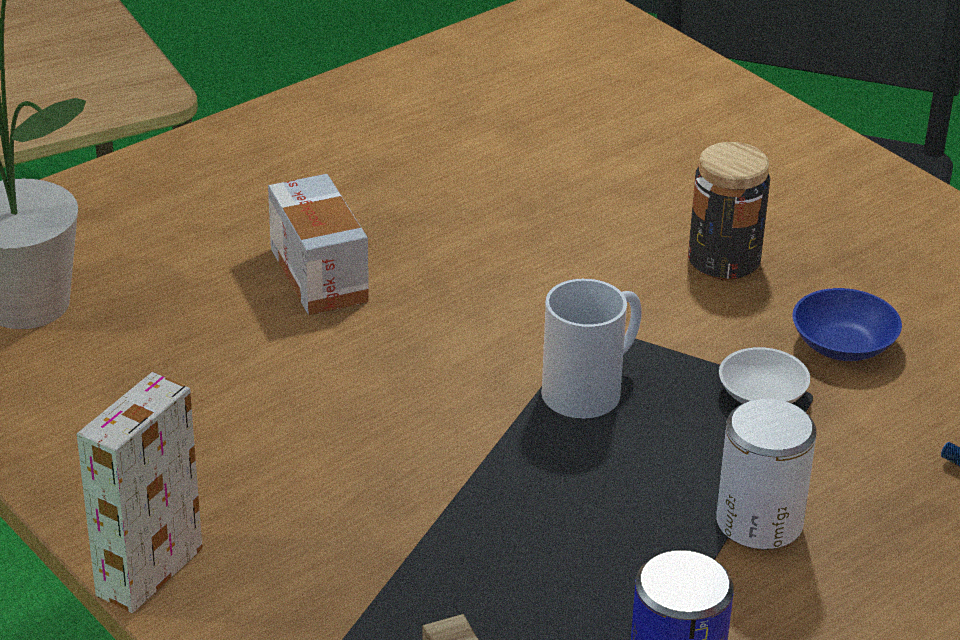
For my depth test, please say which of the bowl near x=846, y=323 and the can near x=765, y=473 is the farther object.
bowl
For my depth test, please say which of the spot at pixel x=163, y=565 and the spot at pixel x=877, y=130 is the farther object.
spot at pixel x=877, y=130
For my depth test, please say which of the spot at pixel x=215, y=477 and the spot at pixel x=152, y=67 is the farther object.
spot at pixel x=152, y=67
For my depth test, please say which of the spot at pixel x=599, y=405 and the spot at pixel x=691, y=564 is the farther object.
spot at pixel x=599, y=405
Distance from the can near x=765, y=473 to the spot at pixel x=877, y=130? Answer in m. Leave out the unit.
2.25
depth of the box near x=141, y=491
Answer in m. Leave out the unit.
1.71
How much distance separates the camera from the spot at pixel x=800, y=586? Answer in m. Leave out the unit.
1.81
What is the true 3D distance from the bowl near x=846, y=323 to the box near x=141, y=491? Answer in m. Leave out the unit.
0.74
